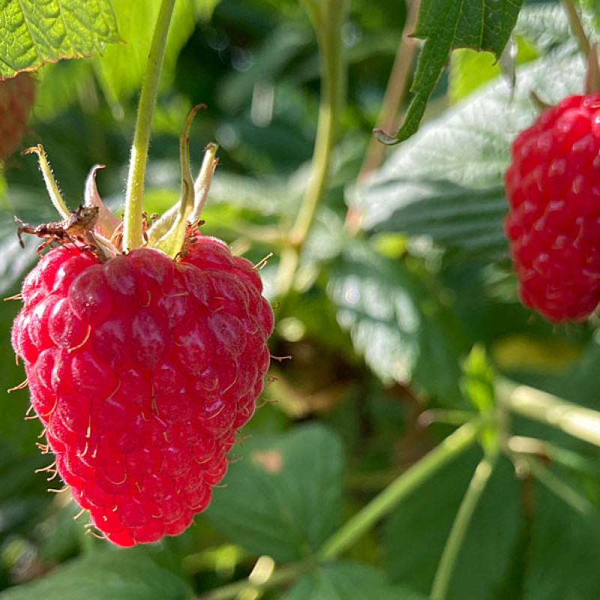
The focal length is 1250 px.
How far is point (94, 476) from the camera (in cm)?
11.1
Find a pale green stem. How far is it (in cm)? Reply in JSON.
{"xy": [400, 490], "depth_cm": 15.4}
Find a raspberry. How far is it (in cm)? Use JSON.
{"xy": [142, 377], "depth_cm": 10.8}
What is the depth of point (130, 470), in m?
0.11
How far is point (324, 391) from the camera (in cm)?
19.6
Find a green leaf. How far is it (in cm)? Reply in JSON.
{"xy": [465, 163], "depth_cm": 15.6}
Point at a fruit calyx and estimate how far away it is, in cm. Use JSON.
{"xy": [112, 226], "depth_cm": 11.2}
